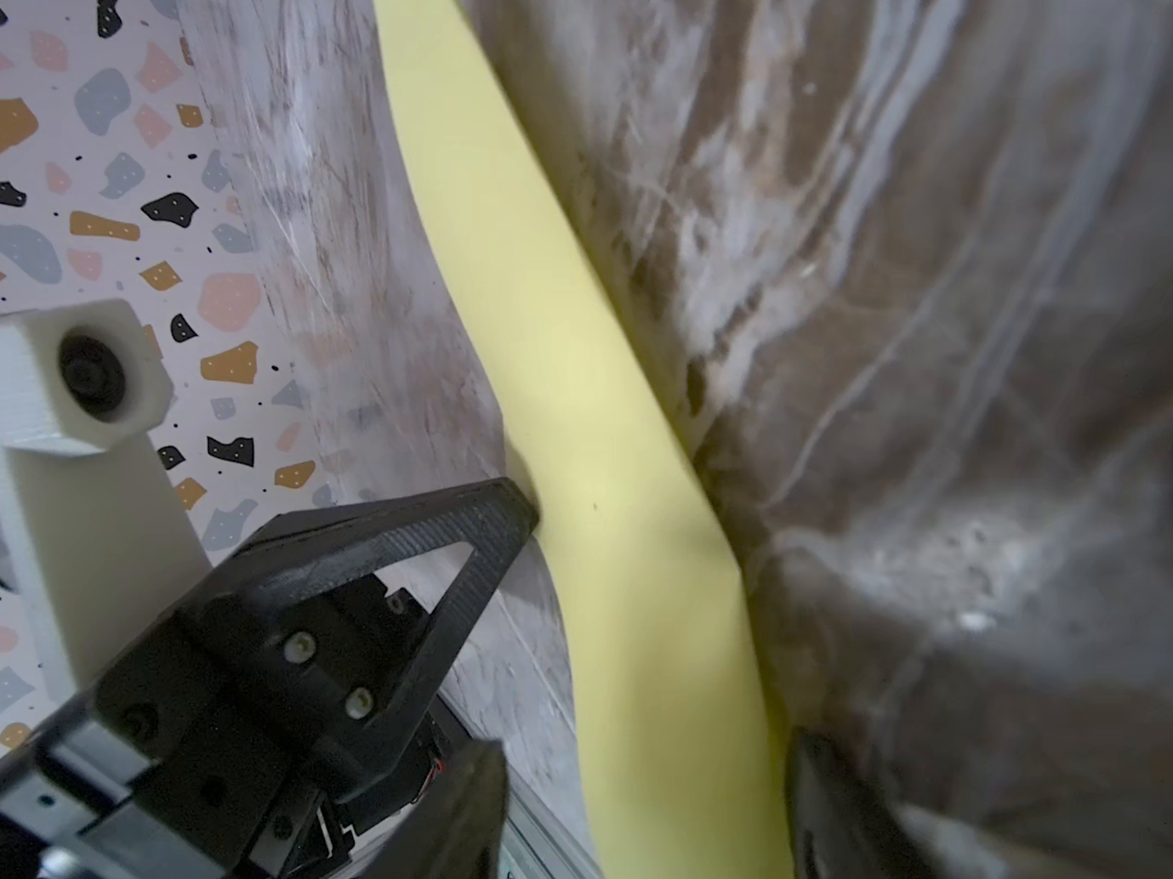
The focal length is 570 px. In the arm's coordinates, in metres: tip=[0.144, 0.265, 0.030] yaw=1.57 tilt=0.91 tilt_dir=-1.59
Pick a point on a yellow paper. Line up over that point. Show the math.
Yellow paper: pixel (646, 498)
Spot straight below the gripper: (719, 717)
Offset right in the image ≈ -0.021 m
Offset up in the image ≈ 0.032 m
Image right, in the arm's axes = (cos(yaw), sin(yaw)) = (cos(1.57), sin(1.57)) = (0.001, 1.000)
Image up, in the arm's axes = (-sin(yaw), cos(yaw)) = (-1.000, 0.001)
Move = offset right · image right + offset up · image up = -0.021 · (0.001, 1.000) + 0.032 · (-1.000, 0.001) = (-0.032, -0.021) m
New position = tip + move = (0.144, 0.265) + (-0.032, -0.021) = (0.112, 0.244) m
Length of the move = √((-0.032)² + (-0.021)²) = 0.038 m
Lined up before the move (within 0.02 m)? 0.038 ≥ 0.02, so no
